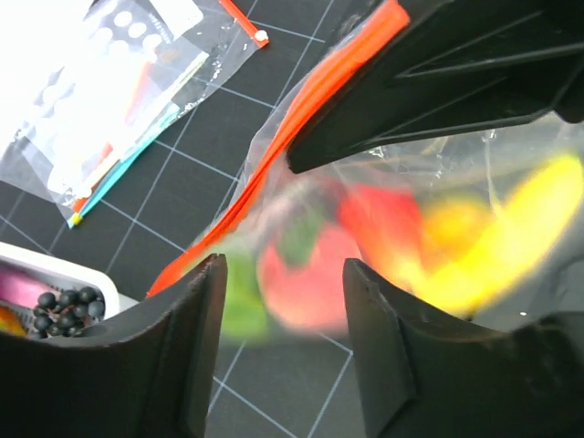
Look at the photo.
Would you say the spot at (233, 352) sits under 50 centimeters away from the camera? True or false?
True
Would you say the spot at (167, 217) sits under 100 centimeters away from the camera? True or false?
True
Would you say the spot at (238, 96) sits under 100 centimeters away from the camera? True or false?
True
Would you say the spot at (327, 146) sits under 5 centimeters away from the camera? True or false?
False
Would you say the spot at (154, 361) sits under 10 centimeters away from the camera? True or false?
True
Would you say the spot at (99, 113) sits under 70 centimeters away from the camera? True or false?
True
